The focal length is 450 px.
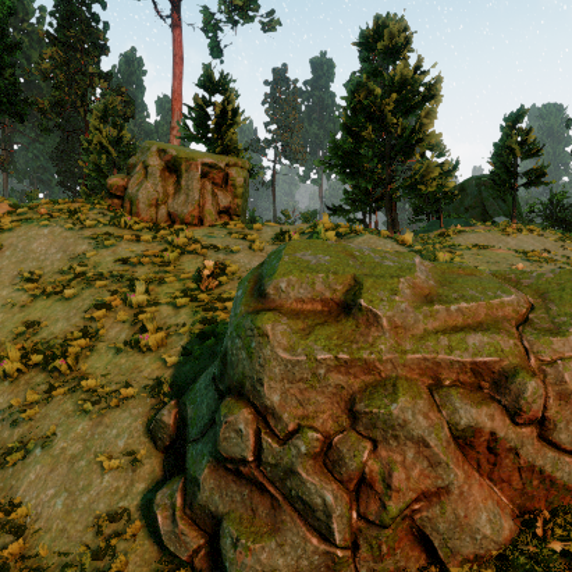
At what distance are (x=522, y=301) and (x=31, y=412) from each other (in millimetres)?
7491

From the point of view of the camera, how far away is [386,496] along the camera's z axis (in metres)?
4.08

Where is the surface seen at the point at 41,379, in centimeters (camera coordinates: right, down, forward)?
(-440, 169, 783)

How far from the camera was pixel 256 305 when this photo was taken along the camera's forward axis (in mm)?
4911

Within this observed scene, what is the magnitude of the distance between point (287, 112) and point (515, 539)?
80941mm

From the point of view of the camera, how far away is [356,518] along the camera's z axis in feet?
13.7

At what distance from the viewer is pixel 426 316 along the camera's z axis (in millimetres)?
4654

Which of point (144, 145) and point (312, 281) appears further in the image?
point (144, 145)

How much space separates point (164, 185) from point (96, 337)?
23.3ft

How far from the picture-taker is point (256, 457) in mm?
4397

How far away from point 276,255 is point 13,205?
488 inches

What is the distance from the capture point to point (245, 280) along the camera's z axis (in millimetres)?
5685

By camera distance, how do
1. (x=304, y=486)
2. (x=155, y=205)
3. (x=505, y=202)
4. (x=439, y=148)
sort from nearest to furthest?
(x=304, y=486) → (x=155, y=205) → (x=505, y=202) → (x=439, y=148)

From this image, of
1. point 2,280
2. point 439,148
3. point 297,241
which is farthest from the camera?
point 439,148

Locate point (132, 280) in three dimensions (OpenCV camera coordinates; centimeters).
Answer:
(-345, -10, 1000)

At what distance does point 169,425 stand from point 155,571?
1824 mm

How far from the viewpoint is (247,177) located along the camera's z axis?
1579cm

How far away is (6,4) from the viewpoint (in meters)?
24.3

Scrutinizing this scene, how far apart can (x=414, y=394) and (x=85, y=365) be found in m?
6.11

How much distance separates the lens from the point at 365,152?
31711 millimetres

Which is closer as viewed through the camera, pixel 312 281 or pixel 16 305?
pixel 312 281

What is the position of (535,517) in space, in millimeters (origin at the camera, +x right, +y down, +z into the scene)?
(2611, 2434, 4542)

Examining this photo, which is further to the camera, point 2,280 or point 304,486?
point 2,280
